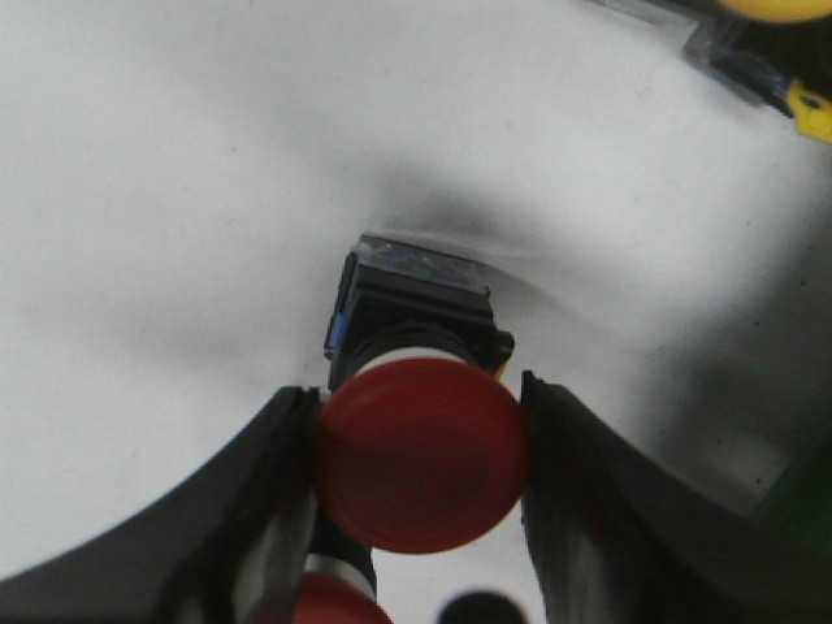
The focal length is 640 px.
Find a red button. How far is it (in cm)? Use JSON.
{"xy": [420, 441], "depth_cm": 11.1}
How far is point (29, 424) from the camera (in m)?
0.19
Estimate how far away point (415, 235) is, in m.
0.18
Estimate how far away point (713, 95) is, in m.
0.17
